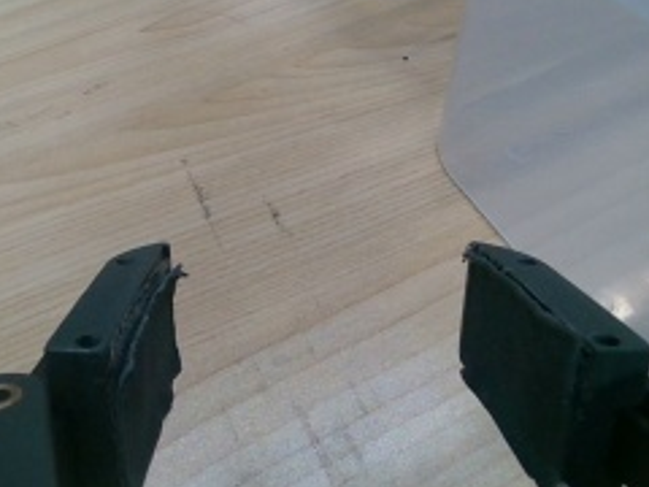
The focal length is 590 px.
Prompt: From the camera, how far is pixel (193, 285)? No need to be exact. Write numbers in words.
Response: Eighteen centimetres.

Prompt: From the camera, how far is pixel (239, 201)? No need to be exact. Write numbers in words.
Response: Twenty centimetres.

Prompt: From the camera, how far is pixel (39, 225)? No need to be exact. Write numbers in words.
Response: Twenty centimetres.

Prompt: From the camera, how far is pixel (98, 31)? No need to be exact. Write numbers in words.
Response: Twenty-five centimetres.

Prompt: From the camera, how far is pixel (95, 298)? No need to be exact. Write numbers in words.
Response: Eight centimetres.

Prompt: From the camera, how far is pixel (306, 68)? No need to be exact. Write numbers in words.
Response: Twenty-four centimetres.

